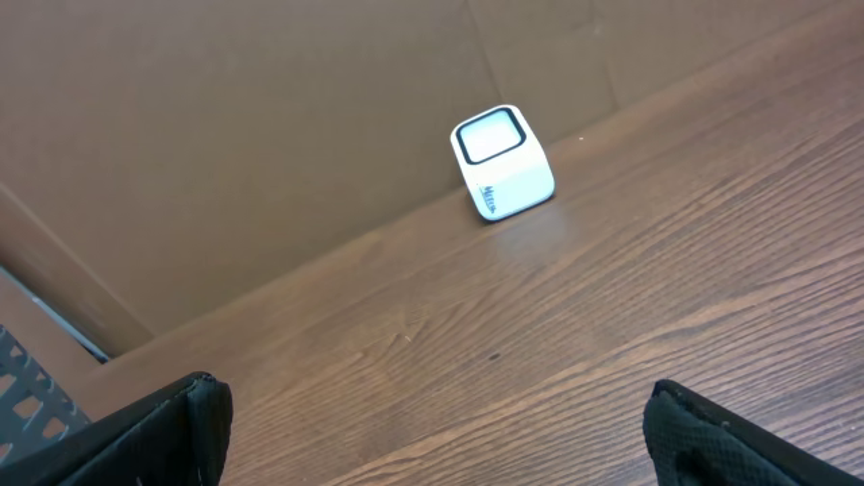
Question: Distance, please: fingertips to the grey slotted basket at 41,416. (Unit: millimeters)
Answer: 306 millimeters away.

